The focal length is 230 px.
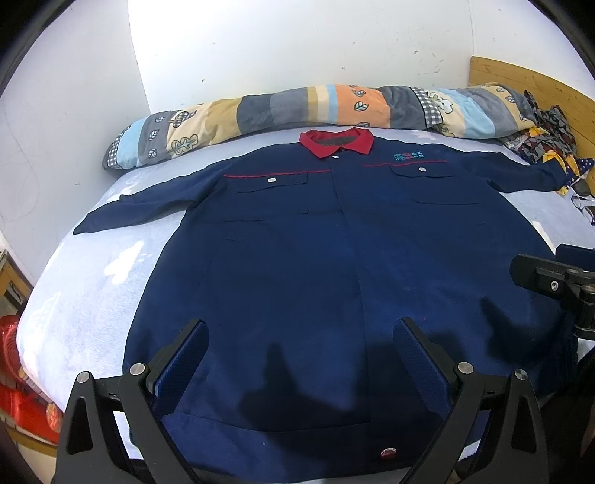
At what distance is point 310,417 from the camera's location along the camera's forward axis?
0.143 metres

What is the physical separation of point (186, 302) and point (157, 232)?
0.200m

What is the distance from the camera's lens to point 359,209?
1.028ft

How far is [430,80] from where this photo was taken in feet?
2.886

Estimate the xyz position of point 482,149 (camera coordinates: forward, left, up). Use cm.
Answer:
(49.8, -56.4, 31.3)

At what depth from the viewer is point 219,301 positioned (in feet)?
0.781

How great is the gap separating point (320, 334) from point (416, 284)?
0.112m

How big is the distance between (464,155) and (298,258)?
47.8cm

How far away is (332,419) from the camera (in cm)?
14.0

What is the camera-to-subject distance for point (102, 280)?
297 mm

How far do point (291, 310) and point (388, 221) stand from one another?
0.560ft

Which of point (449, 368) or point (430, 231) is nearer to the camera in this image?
point (449, 368)

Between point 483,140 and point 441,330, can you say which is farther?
point 483,140

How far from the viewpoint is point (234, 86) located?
3.246 feet

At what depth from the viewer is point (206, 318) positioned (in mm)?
224

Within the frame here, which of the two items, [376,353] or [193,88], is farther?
[193,88]

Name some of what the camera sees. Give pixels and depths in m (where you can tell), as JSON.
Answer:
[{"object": "red collar", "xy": [337, 142], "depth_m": 0.514}, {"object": "wooden headboard", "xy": [528, 85]}, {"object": "large navy work jacket", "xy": [316, 252], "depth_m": 0.269}, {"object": "rolled patchwork quilt", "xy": [305, 107], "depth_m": 0.633}]

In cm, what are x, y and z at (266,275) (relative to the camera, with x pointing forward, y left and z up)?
(25.6, 3.6, -2.7)
